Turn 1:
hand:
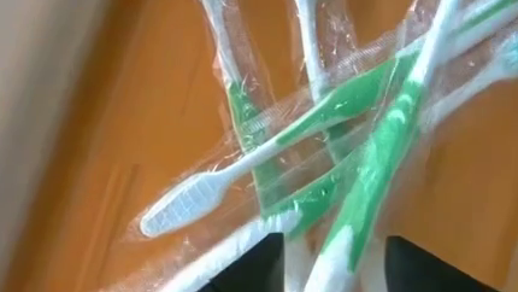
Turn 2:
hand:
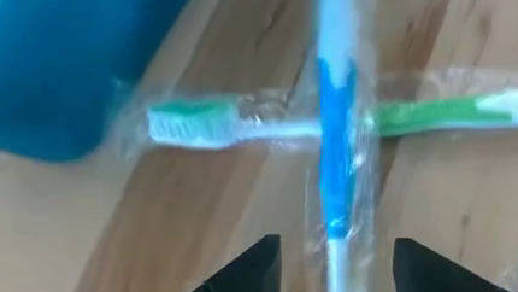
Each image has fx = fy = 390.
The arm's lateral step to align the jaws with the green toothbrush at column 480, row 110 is 5.5 centimetres right.
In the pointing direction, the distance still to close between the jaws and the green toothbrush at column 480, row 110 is 4.6 centimetres.
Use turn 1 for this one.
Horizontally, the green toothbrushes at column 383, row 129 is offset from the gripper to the right.
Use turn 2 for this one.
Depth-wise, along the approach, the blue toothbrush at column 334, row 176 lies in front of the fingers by 3.0 centimetres.
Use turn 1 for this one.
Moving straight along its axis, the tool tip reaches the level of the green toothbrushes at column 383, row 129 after 2.2 centimetres.
